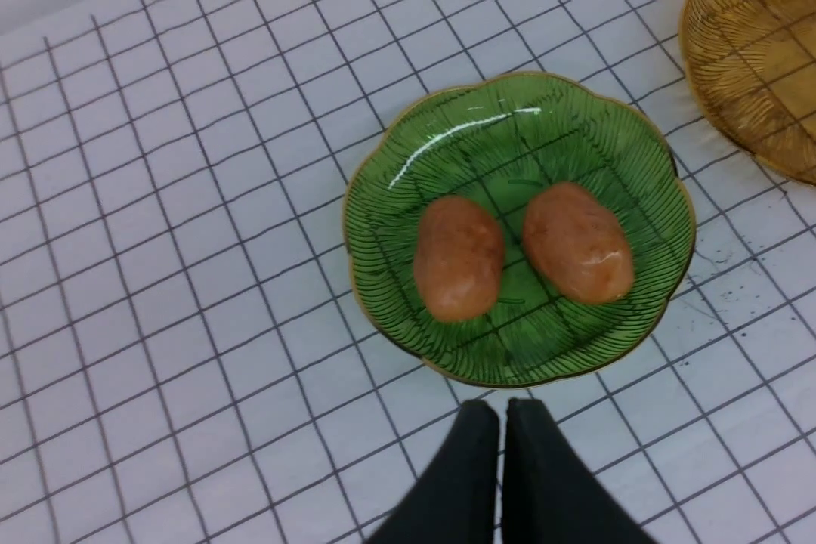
the green plate measured width: 9.5 inches.
the green plate distance from lens: 20.9 inches.
